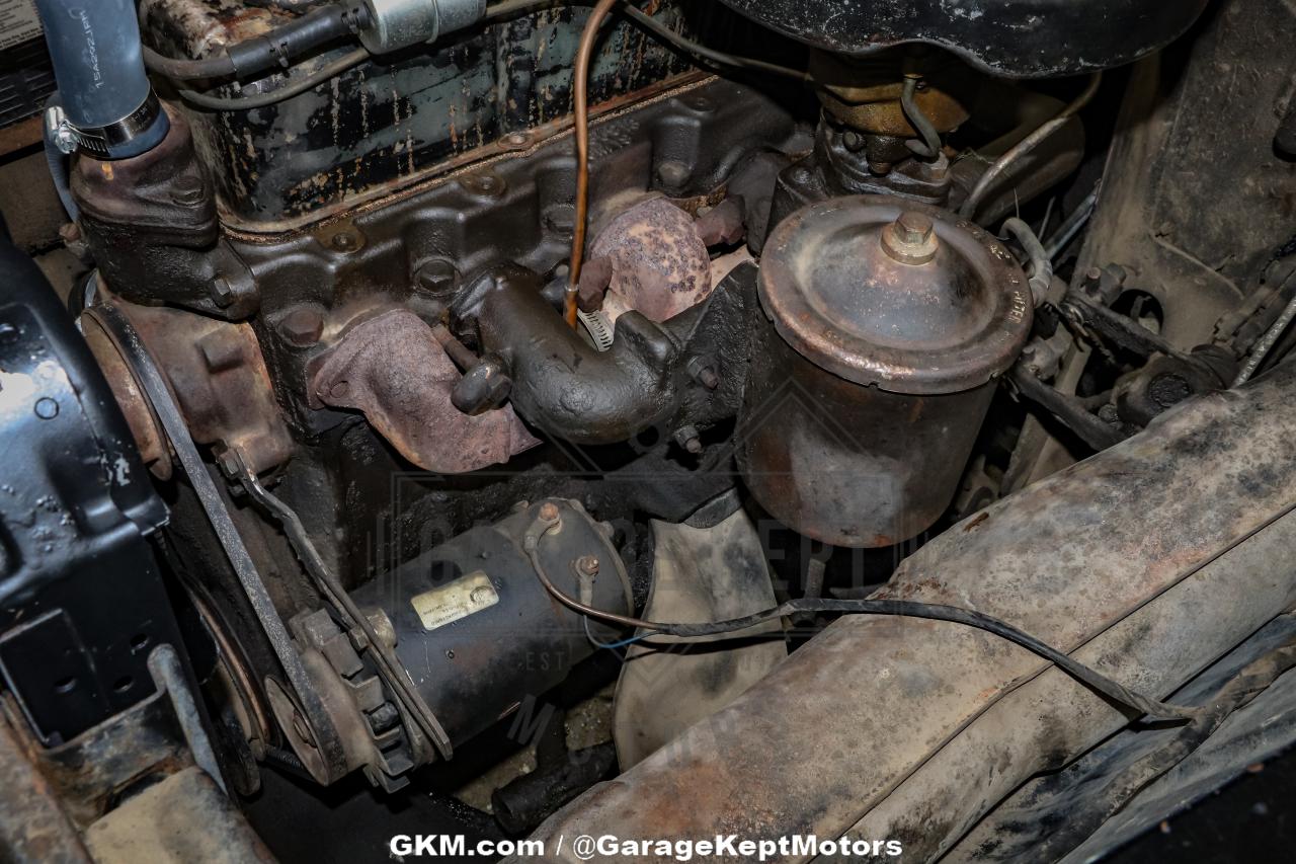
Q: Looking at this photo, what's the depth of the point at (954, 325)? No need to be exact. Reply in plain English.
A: The distance from the camera to the point at (954, 325) is 80cm.
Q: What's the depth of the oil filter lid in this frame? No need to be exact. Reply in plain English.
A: Along the camera's viewing axis, the oil filter lid is 79cm out.
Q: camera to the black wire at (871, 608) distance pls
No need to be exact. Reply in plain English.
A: The depth at the black wire at (871, 608) is 80cm.
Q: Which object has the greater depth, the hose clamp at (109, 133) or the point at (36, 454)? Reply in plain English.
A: Of the hose clamp at (109, 133) and the point at (36, 454), the more distant from the viewpoint is the hose clamp at (109, 133).
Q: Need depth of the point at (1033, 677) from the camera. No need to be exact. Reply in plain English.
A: The z-distance from the camera to the point at (1033, 677) is 79cm.
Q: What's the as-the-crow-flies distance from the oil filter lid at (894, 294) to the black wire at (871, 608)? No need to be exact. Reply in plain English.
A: The black wire at (871, 608) lies at a distance from the oil filter lid at (894, 294) of about 14cm.
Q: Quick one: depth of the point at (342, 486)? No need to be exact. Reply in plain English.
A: In camera coordinates, the point at (342, 486) has a depth of 95cm.
